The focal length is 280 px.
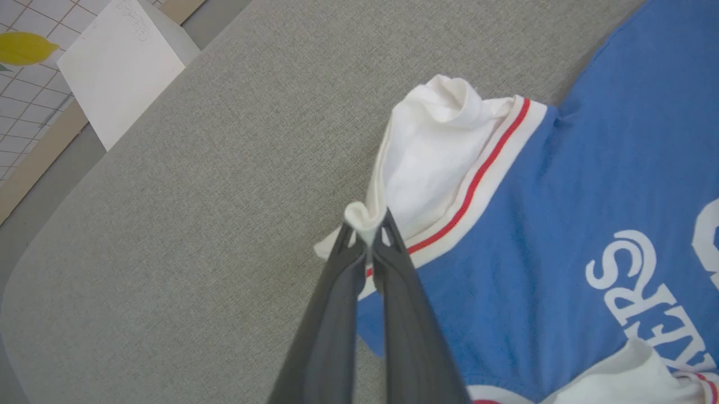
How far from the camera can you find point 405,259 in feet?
0.264

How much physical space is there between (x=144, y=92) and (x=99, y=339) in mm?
438

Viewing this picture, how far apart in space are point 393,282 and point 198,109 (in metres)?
0.219

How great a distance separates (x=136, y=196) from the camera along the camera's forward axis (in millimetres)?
222

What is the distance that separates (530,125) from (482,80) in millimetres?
42

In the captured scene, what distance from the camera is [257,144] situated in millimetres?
200

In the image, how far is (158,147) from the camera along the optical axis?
0.223 metres

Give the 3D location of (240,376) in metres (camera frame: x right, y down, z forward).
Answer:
(-0.084, 0.133, 0.193)

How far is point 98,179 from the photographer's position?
9.27 inches

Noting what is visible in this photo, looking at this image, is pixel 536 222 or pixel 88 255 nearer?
pixel 536 222

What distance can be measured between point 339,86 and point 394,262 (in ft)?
0.486

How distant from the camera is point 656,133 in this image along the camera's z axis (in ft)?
0.503

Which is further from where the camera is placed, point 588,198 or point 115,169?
point 115,169

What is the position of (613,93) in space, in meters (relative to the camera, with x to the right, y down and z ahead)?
(0.154, -0.060, 0.156)

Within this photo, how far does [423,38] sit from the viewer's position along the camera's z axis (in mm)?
181

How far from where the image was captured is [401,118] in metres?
0.137

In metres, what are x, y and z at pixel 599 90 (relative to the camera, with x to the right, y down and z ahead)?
(0.145, -0.062, 0.157)

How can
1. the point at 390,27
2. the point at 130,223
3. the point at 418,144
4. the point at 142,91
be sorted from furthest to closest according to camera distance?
1. the point at 142,91
2. the point at 130,223
3. the point at 390,27
4. the point at 418,144

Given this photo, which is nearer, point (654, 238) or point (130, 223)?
point (654, 238)

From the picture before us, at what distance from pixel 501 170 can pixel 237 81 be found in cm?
20.0

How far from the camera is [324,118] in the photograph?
0.191m

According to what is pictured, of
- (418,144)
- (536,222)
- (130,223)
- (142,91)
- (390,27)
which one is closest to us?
(418,144)

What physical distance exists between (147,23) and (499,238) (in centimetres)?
67.1
